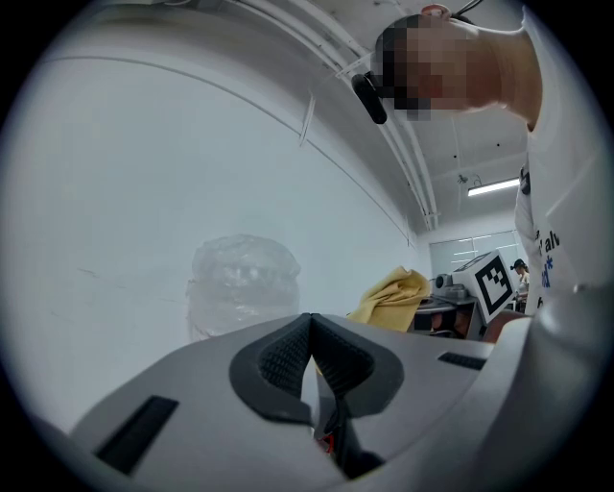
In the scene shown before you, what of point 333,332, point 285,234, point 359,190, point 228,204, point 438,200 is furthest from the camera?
point 438,200

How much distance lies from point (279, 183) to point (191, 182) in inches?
13.82

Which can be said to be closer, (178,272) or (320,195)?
(178,272)

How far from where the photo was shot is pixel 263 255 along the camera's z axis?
0.248m

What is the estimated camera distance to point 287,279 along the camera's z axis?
279 millimetres

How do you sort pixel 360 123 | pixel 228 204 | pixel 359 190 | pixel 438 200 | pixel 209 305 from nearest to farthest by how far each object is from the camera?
pixel 209 305 → pixel 228 204 → pixel 359 190 → pixel 360 123 → pixel 438 200

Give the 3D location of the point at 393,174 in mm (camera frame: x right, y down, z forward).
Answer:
(1403, -1140, 2049)

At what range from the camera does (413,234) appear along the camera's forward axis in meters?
2.718

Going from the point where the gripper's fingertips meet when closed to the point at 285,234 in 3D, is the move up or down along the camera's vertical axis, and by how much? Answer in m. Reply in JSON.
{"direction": "up", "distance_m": 0.089}

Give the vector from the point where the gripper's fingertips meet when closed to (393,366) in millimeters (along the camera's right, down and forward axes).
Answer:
(27, -3, -66)

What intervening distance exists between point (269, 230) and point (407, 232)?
8.440ft

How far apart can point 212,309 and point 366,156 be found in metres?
1.885

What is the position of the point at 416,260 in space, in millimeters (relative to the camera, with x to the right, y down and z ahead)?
(2344, 375, 2697)

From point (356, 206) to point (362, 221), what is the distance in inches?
5.01

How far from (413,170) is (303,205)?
1.679 m

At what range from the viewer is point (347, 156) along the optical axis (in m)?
1.131

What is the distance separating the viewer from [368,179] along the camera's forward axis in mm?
1349

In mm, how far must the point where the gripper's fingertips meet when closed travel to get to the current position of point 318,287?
586

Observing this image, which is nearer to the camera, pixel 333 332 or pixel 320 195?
pixel 333 332

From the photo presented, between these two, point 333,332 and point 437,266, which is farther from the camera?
point 437,266

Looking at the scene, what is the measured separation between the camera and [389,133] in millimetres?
1078

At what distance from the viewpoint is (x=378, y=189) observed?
150.1cm

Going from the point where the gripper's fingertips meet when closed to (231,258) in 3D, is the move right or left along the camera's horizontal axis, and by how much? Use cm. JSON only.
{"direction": "left", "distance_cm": 13.4}

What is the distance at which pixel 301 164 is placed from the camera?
721mm

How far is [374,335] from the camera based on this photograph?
2.81 inches

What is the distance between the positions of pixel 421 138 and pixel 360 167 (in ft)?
5.650

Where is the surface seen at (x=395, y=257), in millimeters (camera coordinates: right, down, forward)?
(1047, 161, 1581)
